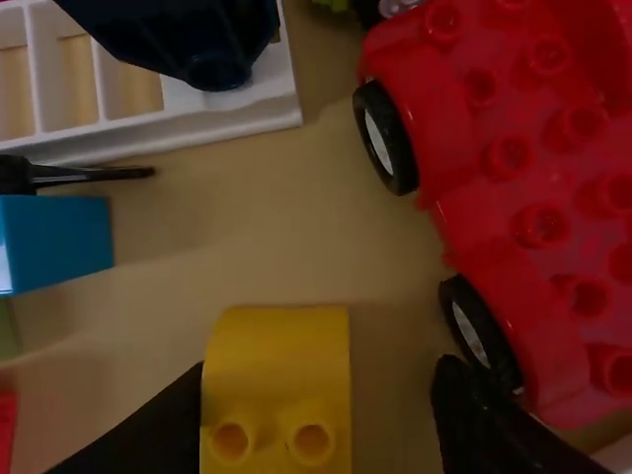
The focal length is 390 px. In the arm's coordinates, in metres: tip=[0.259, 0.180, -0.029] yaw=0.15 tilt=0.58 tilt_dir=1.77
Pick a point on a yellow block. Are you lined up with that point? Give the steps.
Yellow block: pixel (278, 396)
Where the gripper would land: (326, 380)
Offset right in the image ≈ -0.009 m
Offset up in the image ≈ 0.000 m
Image right, in the arm's axes = (cos(yaw), sin(yaw)) = (cos(0.15), sin(0.15)) = (0.989, 0.149)
Image up, in the arm's axes = (-sin(yaw), cos(yaw)) = (-0.149, 0.989)
Move = offset right * image right + offset up * image up = -0.009 * (0.989, 0.149) + 0.000 * (-0.149, 0.989) = (-0.009, -0.001) m
Goal = tip + move = (0.259, 0.180) + (-0.009, -0.001) = (0.250, 0.179) m
Length of the move = sqrt((-0.009)^2 + (-0.001)^2) = 0.009 m
Lined up (within 0.02 m)? 0.009 < 0.02, so yes
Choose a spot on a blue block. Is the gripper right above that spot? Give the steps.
Blue block: pixel (59, 242)
Where the gripper would land: (326, 380)
Offset right in the image ≈ -0.059 m
Offset up in the image ≈ 0.033 m
Image right, in the arm's axes = (cos(yaw), sin(yaw)) = (cos(0.15), sin(0.15)) = (0.989, 0.149)
Image up, in the arm's axes = (-sin(yaw), cos(yaw)) = (-0.149, 0.989)
Move = offset right * image right + offset up * image up = -0.059 * (0.989, 0.149) + 0.033 * (-0.149, 0.989) = (-0.063, 0.024) m
Goal = tip + move = (0.259, 0.180) + (-0.063, 0.024) = (0.196, 0.204) m
Length of the move = sqrt((-0.063)^2 + 0.024^2) = 0.067 m
Lined up (within 0.02 m)? 0.067 >= 0.02, so no
